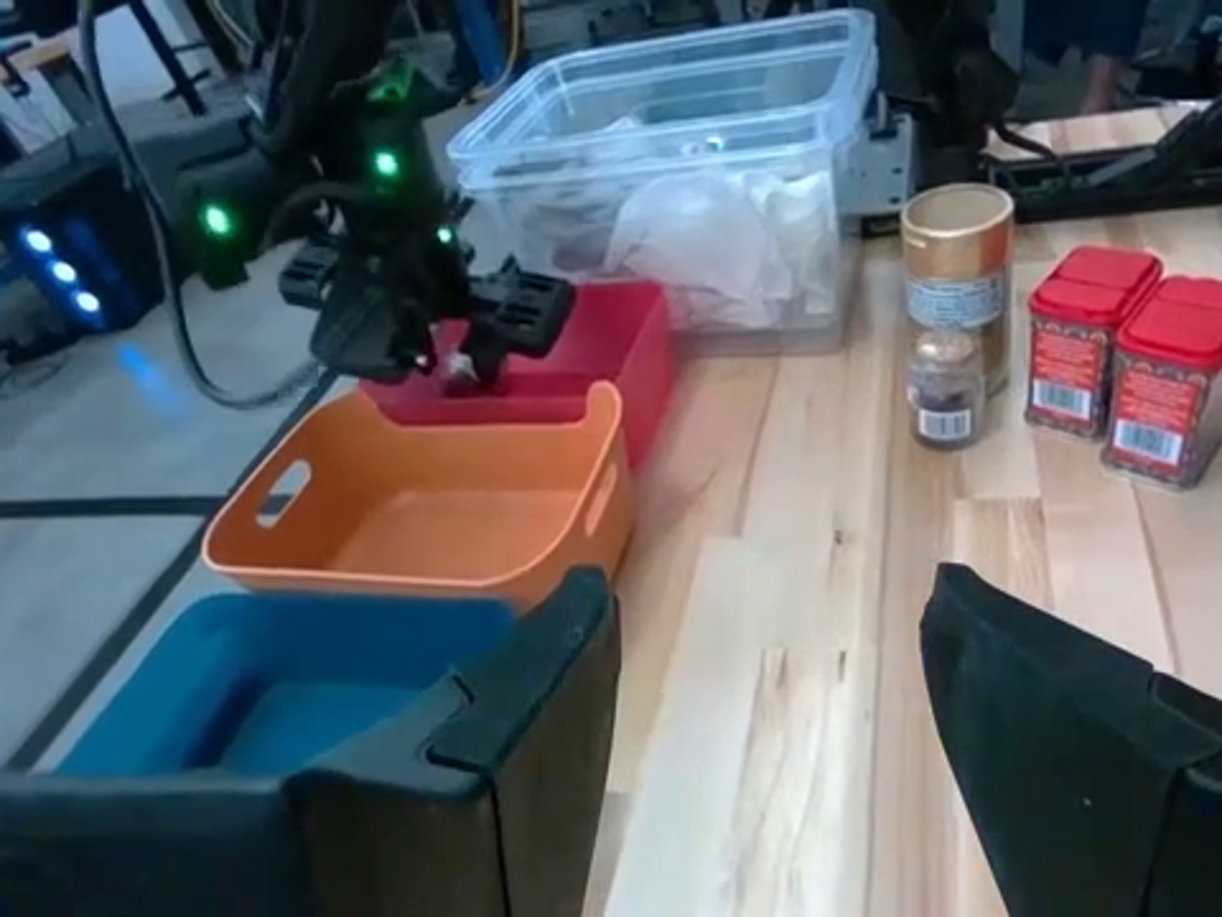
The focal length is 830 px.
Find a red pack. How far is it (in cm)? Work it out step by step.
Position in the image: (1101, 281)
Edges: (1046, 425), (1108, 247)
Span in pixels = √((1108 − 1046)² + (425 − 247)²) = 188 px
Actual span ≈ 10.0 cm
Distance from the camera = focal length × actual span ÷ span in pixels = 830 × 10.0 ÷ 188 = 44.1 cm
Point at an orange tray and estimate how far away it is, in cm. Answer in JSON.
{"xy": [439, 510], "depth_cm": 51.8}
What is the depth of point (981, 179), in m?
0.627
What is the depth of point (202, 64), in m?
4.549
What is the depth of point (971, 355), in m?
0.454
